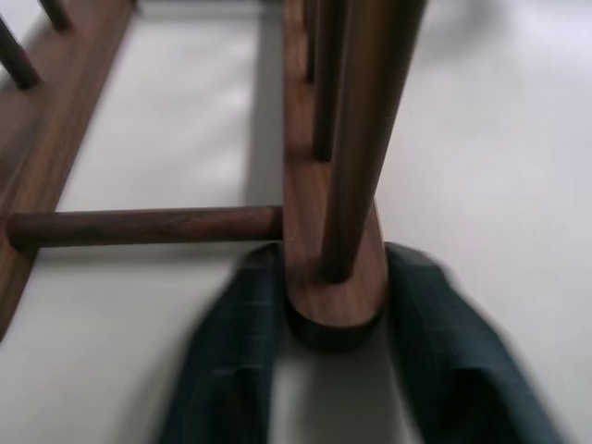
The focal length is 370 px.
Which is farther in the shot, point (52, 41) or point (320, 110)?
point (52, 41)

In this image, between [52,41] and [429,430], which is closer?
[429,430]

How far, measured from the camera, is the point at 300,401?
84 mm

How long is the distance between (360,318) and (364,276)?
0.010m

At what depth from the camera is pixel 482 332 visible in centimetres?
6.4

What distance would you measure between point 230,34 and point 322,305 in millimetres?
145

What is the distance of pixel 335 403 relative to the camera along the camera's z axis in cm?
8.4

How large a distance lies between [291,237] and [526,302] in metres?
0.065

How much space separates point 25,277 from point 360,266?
9.0 cm

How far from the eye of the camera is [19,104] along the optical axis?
0.393 feet

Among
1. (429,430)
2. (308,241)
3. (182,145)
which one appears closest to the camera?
(429,430)

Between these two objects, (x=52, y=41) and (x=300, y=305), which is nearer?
(x=300, y=305)

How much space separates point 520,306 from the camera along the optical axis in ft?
0.313

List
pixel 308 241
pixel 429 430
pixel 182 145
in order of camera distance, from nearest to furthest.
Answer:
pixel 429 430, pixel 308 241, pixel 182 145

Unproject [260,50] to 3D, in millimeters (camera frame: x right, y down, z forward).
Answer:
(-16, -78, 163)

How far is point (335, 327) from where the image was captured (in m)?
0.077

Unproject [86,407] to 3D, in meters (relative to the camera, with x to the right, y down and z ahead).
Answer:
(-0.047, 0.041, 0.080)

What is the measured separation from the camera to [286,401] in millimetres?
84

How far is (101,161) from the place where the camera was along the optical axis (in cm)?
12.8

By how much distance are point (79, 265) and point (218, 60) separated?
105 millimetres

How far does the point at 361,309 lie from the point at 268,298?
21 mm

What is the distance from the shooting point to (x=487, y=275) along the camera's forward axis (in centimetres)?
10.0

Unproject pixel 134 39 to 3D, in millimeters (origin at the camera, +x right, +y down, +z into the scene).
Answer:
(-76, -87, 169)
